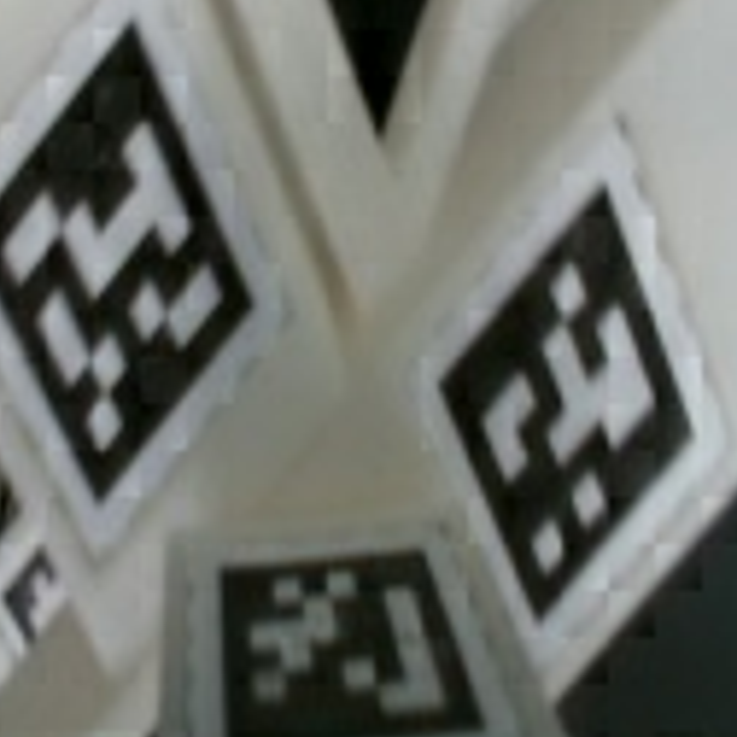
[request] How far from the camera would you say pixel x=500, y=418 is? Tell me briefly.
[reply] 10.0 cm or so.
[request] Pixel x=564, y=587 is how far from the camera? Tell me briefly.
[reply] About 10.4 cm from the camera.
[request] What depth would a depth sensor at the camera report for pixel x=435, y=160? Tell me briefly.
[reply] Looks like 10.0 cm.
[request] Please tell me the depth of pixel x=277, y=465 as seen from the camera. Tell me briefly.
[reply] It's 9.6 cm away.
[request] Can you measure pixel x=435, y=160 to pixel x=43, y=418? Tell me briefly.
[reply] Best guess: 4.4 cm.
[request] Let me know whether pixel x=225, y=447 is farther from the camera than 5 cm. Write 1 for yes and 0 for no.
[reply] 1
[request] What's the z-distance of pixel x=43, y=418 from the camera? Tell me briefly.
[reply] Close to 9.2 cm.
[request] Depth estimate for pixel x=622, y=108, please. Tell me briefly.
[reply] About 9.6 cm.
